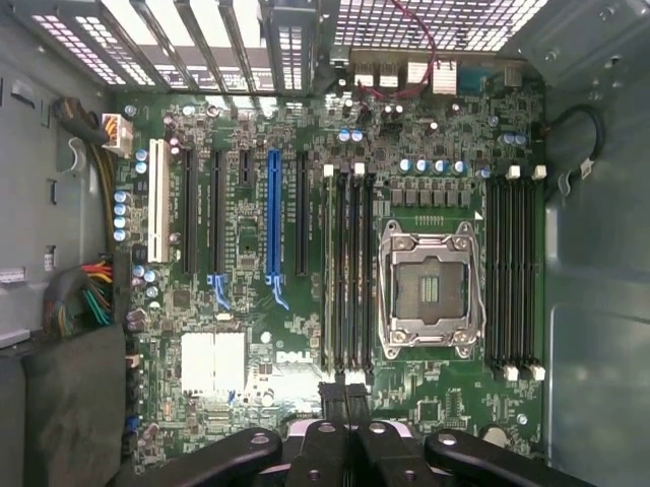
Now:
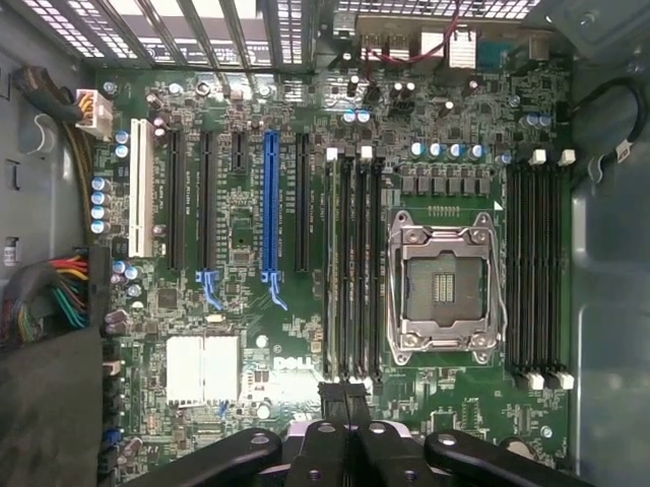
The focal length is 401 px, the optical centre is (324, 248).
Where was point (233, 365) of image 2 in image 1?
[240, 359]
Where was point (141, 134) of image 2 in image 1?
[159, 152]
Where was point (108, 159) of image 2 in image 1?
[128, 174]
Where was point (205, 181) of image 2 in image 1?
[215, 193]
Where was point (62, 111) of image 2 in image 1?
[92, 134]
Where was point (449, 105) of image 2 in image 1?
[434, 125]
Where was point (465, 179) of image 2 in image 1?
[448, 191]
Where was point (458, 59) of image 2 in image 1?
[440, 86]
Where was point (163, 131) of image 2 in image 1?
[177, 150]
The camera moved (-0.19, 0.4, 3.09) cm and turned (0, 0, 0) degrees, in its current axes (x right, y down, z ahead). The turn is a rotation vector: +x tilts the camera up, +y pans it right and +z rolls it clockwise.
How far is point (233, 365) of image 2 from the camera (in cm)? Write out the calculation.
Same point in image 1: (240, 359)
Lens distortion: small
With the camera's turn undone = (240, 359) rotated by (0, 0, 0) degrees = (240, 359)
Parallax in x = 240 − 233 = 7 px, too small to triangulate
Depth by eye ≈ 25.6 cm
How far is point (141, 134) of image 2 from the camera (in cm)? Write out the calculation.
Same point in image 1: (159, 152)
Lens distortion: small
With the camera's turn undone = (159, 152) rotated by (0, 0, 0) degrees = (159, 152)
Parallax in x = 159 − 141 = 18 px
Pixels from centre = 159 − 324 = -165 px
Depth = (focal length × move right − pixels from centre × move ahead) / parallax = (401 × (-0.19) − (-165) × 3.09) / 18 = (-76.19 − (-509.85)) / 18 = 433.66 / 18 = 24.1 cm
